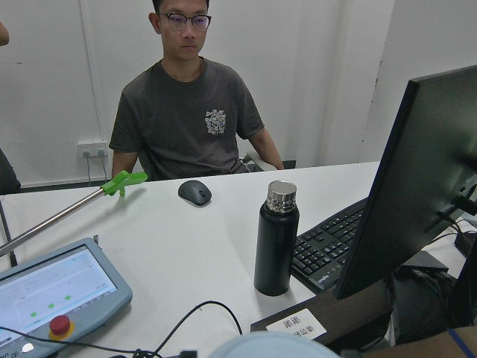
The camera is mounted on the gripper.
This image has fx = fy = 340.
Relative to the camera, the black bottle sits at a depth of 58 centimetres.
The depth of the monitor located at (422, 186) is 45 centimetres.
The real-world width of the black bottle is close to 7 centimetres.
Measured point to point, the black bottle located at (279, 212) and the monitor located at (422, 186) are 22 centimetres apart.
